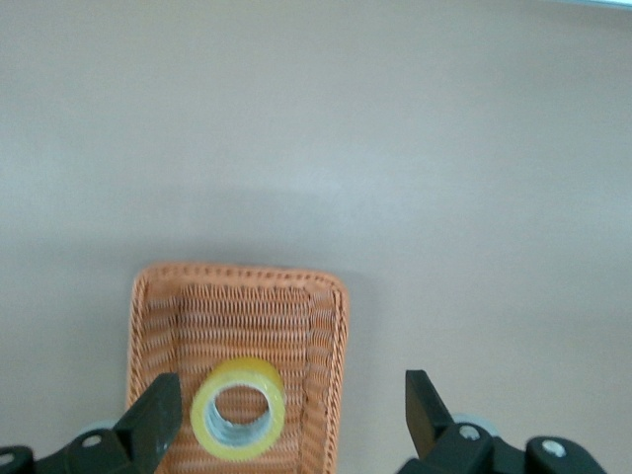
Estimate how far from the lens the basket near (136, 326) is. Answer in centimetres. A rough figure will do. I'd say 42 centimetres.
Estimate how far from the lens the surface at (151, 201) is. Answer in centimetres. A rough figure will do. I'd say 47 centimetres.
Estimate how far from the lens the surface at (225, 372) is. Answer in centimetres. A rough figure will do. I'd say 45 centimetres.
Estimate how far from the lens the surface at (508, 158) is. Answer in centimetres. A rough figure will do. I'd say 50 centimetres.
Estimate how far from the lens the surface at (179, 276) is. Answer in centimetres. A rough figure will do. I'd say 44 centimetres.
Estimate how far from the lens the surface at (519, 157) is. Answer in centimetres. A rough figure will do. I'd say 50 centimetres.
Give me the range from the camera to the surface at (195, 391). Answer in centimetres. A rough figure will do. That's 48 centimetres.
